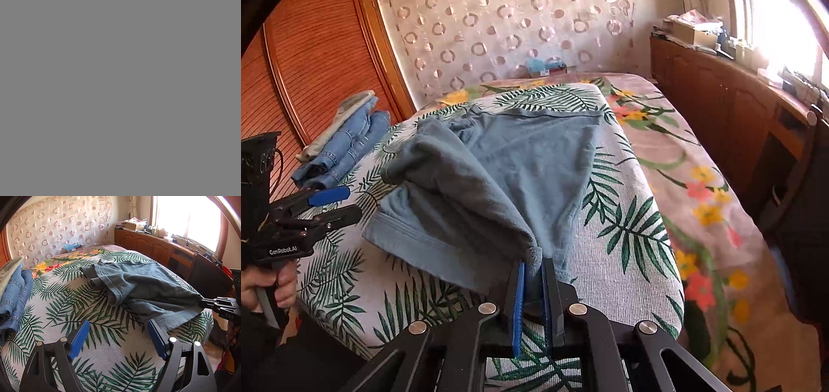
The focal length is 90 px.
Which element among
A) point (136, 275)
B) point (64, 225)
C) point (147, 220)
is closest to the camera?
point (136, 275)

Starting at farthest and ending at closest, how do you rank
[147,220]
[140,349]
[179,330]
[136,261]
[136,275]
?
[147,220] > [136,261] > [136,275] > [179,330] > [140,349]

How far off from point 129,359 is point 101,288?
0.552 ft

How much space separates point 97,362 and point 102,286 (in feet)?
0.54

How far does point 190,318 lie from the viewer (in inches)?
6.12

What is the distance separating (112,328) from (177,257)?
4.238 ft

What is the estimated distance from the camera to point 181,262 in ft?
3.14

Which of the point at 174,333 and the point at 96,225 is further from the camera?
the point at 96,225

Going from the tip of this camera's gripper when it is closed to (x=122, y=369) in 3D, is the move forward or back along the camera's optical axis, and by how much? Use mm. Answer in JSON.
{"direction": "back", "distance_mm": 24}

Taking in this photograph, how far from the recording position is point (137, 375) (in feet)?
0.32

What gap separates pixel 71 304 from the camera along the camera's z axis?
18.9 centimetres

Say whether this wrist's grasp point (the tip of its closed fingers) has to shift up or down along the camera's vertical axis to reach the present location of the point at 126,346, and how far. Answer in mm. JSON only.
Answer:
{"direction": "down", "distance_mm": 43}

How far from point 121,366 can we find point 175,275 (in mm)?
331

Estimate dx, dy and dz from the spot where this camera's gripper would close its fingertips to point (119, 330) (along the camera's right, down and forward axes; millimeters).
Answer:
(3, 22, 22)

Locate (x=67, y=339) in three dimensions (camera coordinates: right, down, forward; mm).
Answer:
(-46, 38, 69)

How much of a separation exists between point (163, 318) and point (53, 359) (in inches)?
8.15

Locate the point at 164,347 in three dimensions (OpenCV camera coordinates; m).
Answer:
(0.039, 0.041, 0.063)

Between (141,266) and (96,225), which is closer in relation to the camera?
(141,266)

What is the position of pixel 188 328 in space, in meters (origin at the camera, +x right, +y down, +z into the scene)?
(0.151, 0.067, 0.151)

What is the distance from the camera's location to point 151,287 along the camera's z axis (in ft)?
0.64

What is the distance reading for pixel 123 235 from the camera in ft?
5.38

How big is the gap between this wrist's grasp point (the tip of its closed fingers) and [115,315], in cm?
4.5

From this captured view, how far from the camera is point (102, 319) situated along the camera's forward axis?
16.8 cm

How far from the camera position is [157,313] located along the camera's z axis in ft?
0.50

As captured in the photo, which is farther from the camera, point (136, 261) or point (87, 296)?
point (136, 261)

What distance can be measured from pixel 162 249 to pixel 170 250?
135 millimetres

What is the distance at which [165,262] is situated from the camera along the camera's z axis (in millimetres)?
1186
